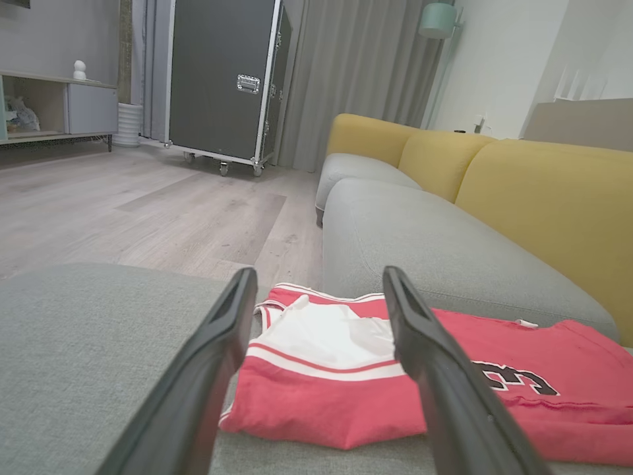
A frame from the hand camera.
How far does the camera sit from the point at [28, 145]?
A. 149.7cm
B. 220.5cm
B

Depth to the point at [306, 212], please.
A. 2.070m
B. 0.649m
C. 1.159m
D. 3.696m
A

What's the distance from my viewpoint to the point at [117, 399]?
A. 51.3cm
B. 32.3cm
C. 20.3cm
C

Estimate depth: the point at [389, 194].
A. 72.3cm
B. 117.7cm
B

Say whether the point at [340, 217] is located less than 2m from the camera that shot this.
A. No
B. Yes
B

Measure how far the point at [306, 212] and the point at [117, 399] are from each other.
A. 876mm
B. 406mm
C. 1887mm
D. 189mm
C

